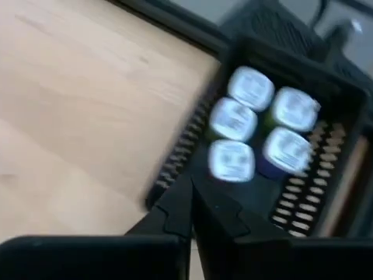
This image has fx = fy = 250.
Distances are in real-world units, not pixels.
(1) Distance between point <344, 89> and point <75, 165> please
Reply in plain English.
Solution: From point <344, 89> to point <75, 165> it is 9.1 inches.
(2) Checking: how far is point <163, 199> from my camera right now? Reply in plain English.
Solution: The camera is separated from point <163, 199> by 3.1 inches.
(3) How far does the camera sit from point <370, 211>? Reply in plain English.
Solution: From the lens, point <370, 211> is about 8.3 inches away.
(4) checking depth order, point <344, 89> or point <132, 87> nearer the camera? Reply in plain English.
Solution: Between point <344, 89> and point <132, 87>, the one closer to the camera is point <344, 89>.
